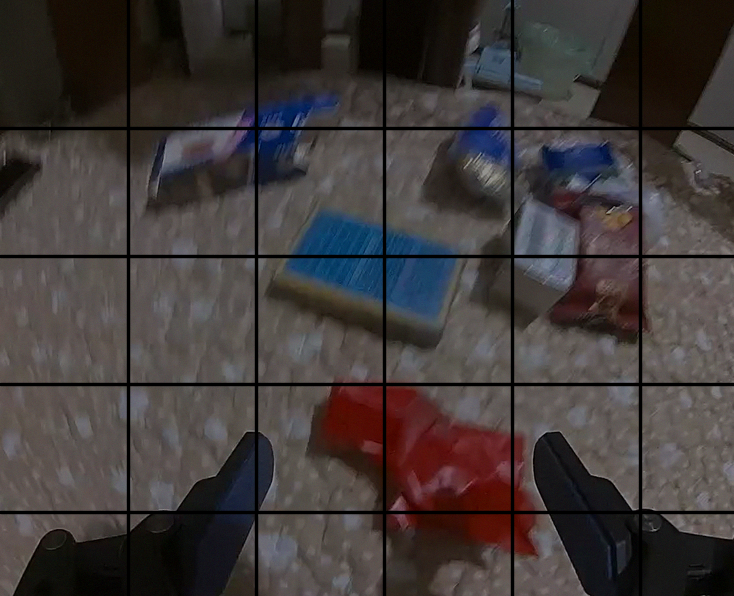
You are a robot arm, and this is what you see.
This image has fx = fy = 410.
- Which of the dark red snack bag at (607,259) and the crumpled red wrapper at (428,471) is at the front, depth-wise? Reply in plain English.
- It looks like the crumpled red wrapper is nearer.
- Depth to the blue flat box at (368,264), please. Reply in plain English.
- The blue flat box at (368,264) sits about 7.8 inches away.
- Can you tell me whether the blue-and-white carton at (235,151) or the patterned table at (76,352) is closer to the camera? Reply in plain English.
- The patterned table is nearer.
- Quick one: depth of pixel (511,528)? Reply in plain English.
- I'd say 5.1 inches.
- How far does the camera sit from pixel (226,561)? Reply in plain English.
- Somewhere near 2.8 inches.
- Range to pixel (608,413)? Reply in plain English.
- Depth: 7.1 inches.
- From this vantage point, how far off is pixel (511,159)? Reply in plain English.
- Around 9.6 inches.
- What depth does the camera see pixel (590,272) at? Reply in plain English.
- Roughly 7.8 inches from the viewpoint.
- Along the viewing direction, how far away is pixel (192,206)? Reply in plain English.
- Somewhere near 9.9 inches.
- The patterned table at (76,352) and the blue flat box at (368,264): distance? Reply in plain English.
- Just about 6.9 inches.
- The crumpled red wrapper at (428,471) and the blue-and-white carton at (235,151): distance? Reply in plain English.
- Roughly 8.3 inches.
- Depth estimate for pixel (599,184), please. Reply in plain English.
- I'd say 9.1 inches.
